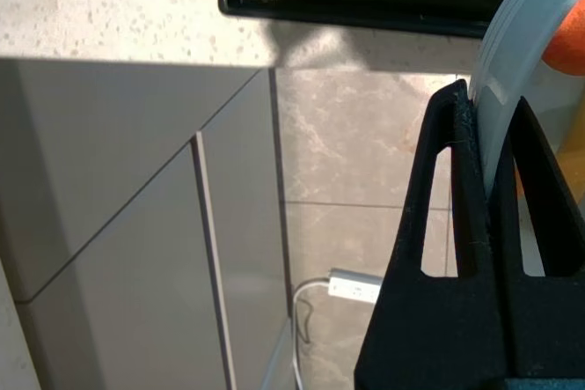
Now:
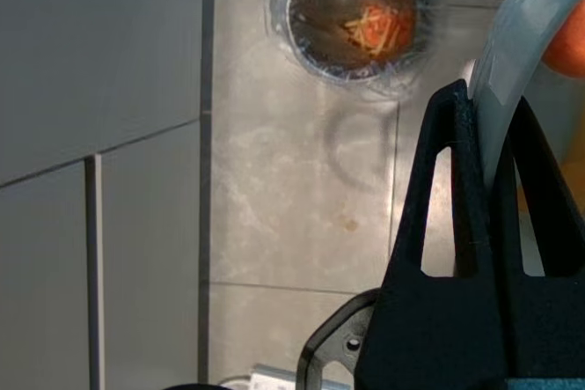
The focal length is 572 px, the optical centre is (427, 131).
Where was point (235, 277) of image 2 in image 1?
[308, 197]
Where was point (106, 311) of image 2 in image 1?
[221, 260]
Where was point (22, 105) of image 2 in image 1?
[142, 114]
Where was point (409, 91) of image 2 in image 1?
hidden
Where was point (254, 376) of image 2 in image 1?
[332, 279]
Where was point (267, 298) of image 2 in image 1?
[339, 214]
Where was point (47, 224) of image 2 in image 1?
[173, 207]
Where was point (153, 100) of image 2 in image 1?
hidden
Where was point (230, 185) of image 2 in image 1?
[297, 116]
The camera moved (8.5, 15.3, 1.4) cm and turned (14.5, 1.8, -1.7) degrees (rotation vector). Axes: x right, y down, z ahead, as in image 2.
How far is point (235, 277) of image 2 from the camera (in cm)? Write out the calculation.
Same point in image 1: (308, 197)
Lens distortion: small
Corrected for the turn = (308, 197) rotated by (-14.5, -1.8, 1.7) degrees = (276, 348)
Shift in y = 348 - 277 = 71 px
Pixels from centre = 348 - 131 = 217 px
Depth = (focal length × move down - pixels from centre × move ahead) / shift = (572 × 15.3 - 217 × 1.4) / 71 = (8751.6 - 303.8) / 71 = 8447.8 / 71 = 119.0 cm
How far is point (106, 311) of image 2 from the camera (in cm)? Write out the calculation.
Same point in image 1: (221, 260)
Lens distortion: small
Corrected for the turn = (221, 260) rotated by (-14.5, -1.8, 1.7) degrees = (173, 420)
Shift in y = 420 - 311 = 109 px
Pixels from centre = 420 - 131 = 289 px
Depth = (focal length × move down - pixels from centre × move ahead) / shift = (572 × 15.3 - 289 × 1.4) / 109 = (8751.6 - 404.6) / 109 = 8347 / 109 = 76.6 cm
